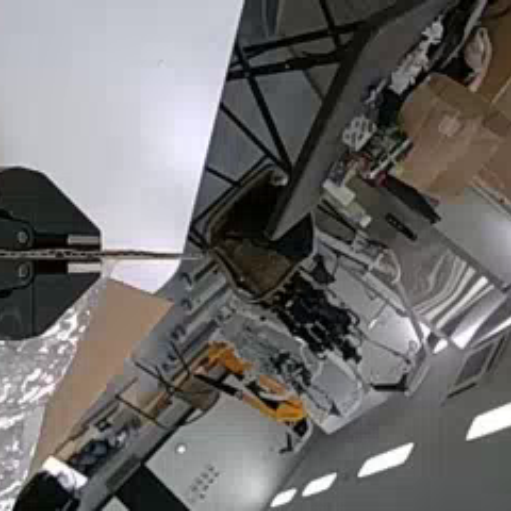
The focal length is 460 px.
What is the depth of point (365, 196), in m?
4.754
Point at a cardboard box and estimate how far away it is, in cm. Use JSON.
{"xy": [456, 126], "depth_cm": 149.3}
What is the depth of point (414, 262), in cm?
485.8
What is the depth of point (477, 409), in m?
4.452
